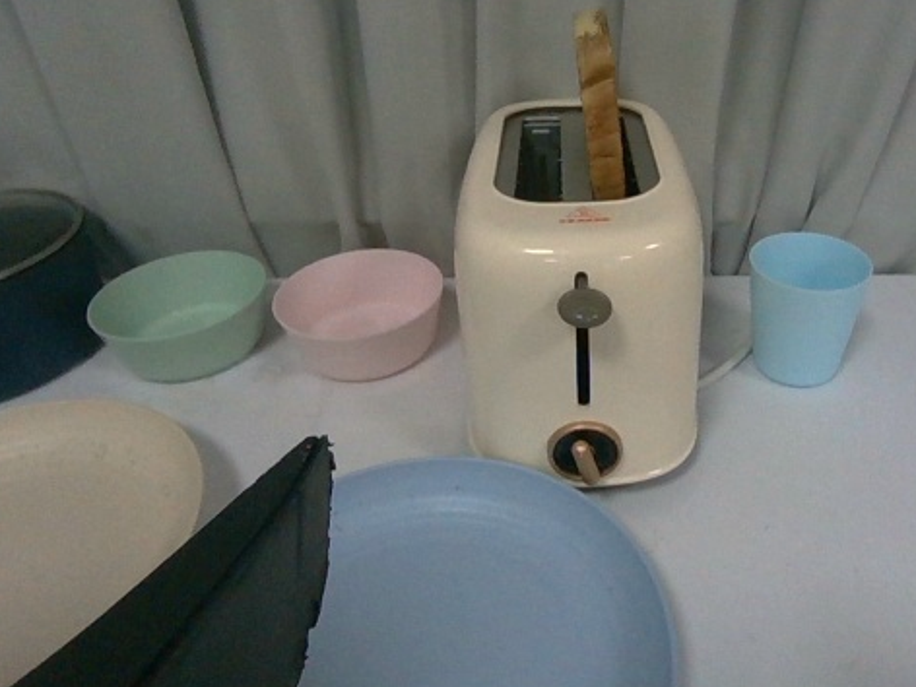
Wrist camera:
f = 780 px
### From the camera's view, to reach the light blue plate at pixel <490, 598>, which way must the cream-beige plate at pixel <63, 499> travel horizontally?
right

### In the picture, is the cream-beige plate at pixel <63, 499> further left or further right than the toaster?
left

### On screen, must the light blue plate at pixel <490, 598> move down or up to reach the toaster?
up

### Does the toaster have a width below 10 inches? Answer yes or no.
yes

